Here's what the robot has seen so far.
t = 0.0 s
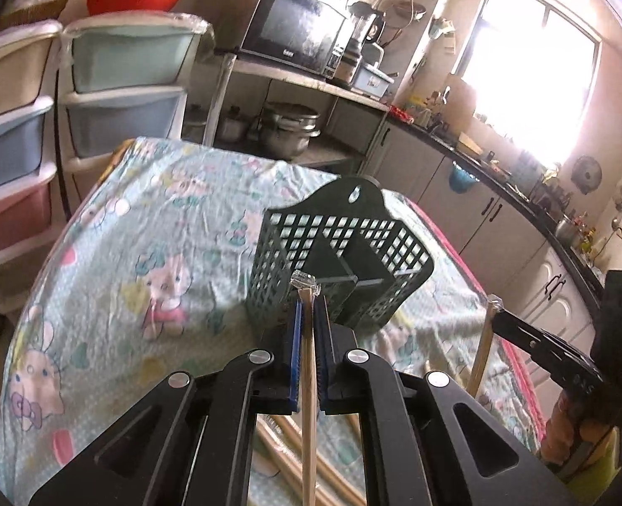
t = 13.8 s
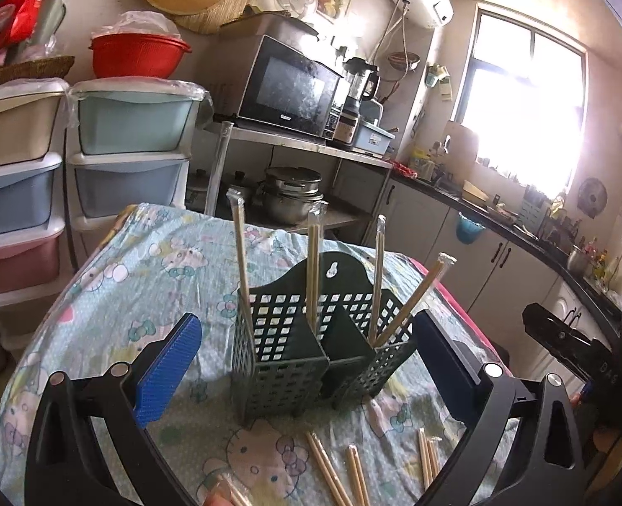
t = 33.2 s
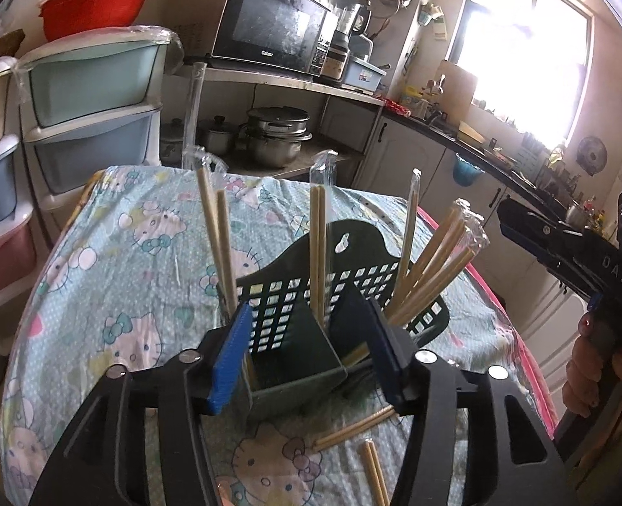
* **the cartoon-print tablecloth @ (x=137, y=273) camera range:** 0.265 meters
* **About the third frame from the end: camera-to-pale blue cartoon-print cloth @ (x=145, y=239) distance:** 0.282 meters
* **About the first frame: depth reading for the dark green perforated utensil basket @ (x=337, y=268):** 0.227 meters
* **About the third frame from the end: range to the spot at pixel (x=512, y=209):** 1.141 meters
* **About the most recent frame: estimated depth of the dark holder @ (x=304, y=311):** 0.188 meters
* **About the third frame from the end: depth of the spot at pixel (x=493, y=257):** 1.299 meters
